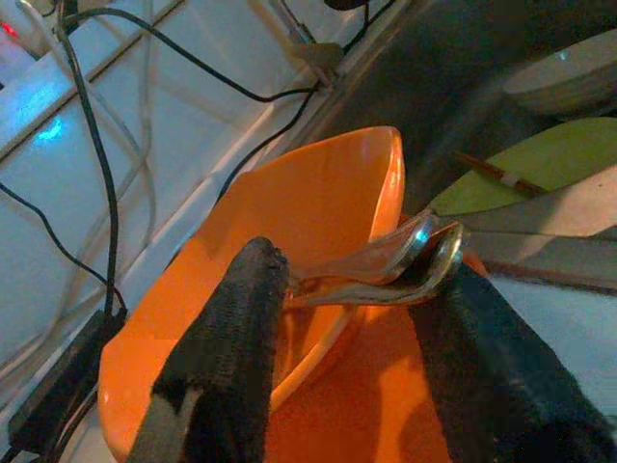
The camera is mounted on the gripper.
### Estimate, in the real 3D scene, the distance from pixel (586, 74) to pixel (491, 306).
45.3 cm

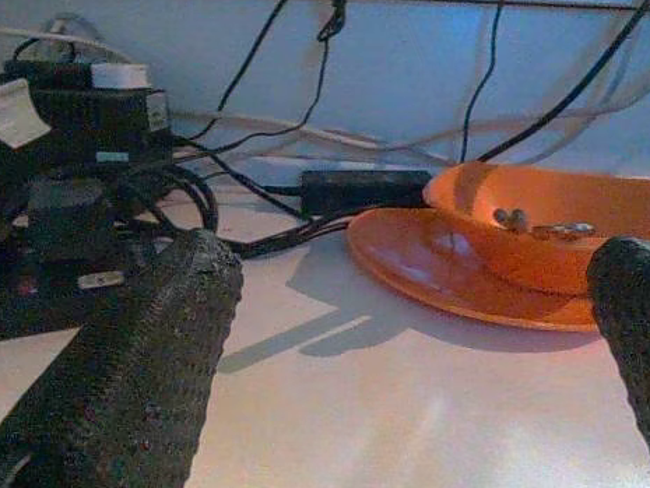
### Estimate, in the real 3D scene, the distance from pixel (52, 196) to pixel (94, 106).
18.3 cm

